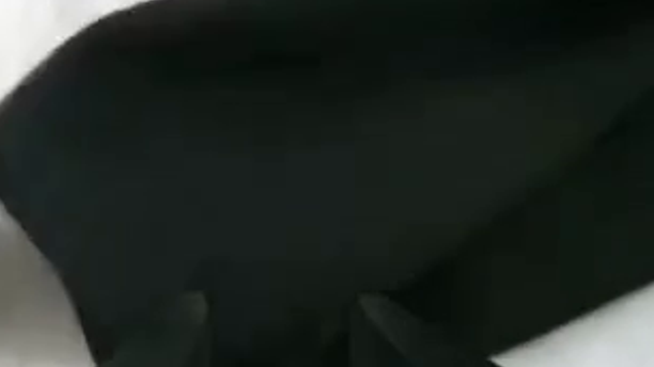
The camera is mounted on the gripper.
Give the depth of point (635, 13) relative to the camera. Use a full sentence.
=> The camera sees point (635, 13) at a depth of 6.9 in.
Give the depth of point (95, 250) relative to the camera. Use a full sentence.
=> The camera sees point (95, 250) at a depth of 5.7 in.
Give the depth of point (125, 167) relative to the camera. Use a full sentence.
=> The camera sees point (125, 167) at a depth of 6.0 in.
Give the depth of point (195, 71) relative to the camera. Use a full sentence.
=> The camera sees point (195, 71) at a depth of 6.4 in.
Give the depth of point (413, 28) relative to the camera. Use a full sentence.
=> The camera sees point (413, 28) at a depth of 6.6 in.
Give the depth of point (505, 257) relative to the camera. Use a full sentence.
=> The camera sees point (505, 257) at a depth of 5.9 in.
